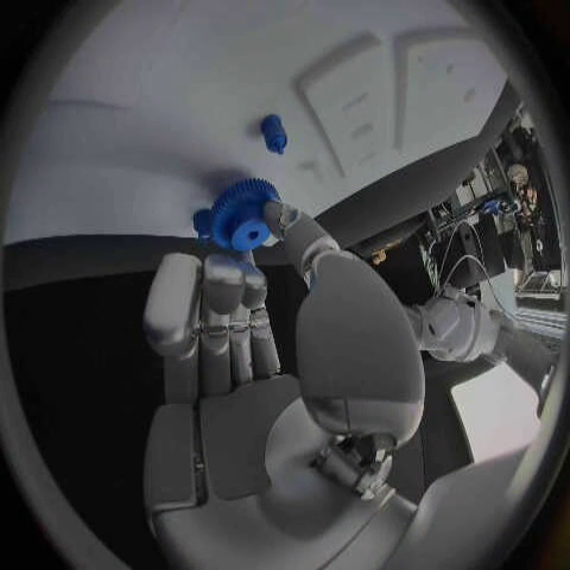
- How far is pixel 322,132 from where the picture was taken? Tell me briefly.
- Roughly 0.093 m.
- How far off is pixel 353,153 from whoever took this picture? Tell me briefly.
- Somewhere near 0.114 m.
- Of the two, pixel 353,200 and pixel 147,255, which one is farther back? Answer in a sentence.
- It would be pixel 353,200.
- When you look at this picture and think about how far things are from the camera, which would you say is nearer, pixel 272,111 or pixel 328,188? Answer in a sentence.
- Pixel 272,111 is nearer the lens.
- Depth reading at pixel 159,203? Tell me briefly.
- About 0.102 m from the camera.
